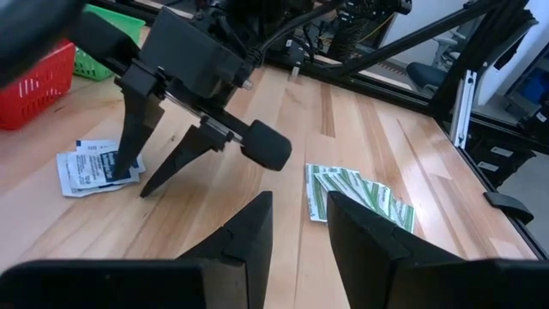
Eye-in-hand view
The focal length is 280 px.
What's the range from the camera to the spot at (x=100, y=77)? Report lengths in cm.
34
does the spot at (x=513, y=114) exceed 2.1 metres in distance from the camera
Yes
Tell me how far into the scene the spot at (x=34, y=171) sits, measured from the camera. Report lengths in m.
0.22
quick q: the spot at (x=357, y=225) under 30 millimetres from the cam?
No
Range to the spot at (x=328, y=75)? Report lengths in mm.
564
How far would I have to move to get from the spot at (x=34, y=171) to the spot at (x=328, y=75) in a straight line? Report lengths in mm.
489
